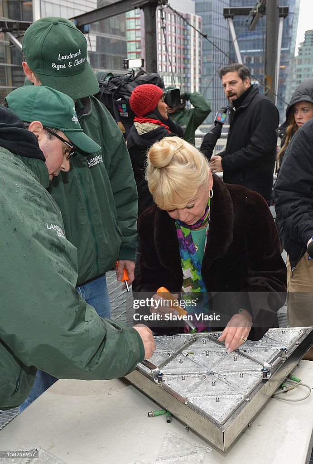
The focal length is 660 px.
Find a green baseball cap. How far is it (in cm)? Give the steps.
Pixel: (50, 113)
Endpoints: (13, 90), (100, 147)
Apparent size = sqrt((100 - 13)^2 + (147 - 90)^2) = 104 px
Actual size: about 27.5 cm
Distance = focal length * actual size / apparent size = 660 * 27.5 / 104 = 174.5 cm
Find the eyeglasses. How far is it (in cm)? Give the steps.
Pixel: (65, 141)
Endpoints: (43, 126), (74, 154)
Apparent size = sqrt((74 - 43)^2 + (154 - 126)^2) = 42 px
Actual size: about 11.4 cm
Distance = focal length * actual size / apparent size = 660 * 11.4 / 42 = 179.1 cm
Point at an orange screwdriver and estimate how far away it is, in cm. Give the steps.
Pixel: (176, 308)
Endpoints: (160, 287), (196, 330)
Apparent size = sqrt((196 - 160)^2 + (330 - 287)^2) = 56 px
Actual size: about 18.1 cm
Distance = focal length * actual size / apparent size = 660 * 18.1 / 56 = 213.3 cm
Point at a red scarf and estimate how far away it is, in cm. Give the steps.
Pixel: (150, 120)
Endpoints: (134, 117), (169, 127)
Apparent size = sqrt((169 - 134)^2 + (127 - 117)^2) = 36 px
Actual size: about 18.0 cm
Distance = focal length * actual size / apparent size = 660 * 18.0 / 36 = 330.0 cm
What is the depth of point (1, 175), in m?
1.431
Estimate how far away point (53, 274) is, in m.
1.446
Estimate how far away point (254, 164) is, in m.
3.438
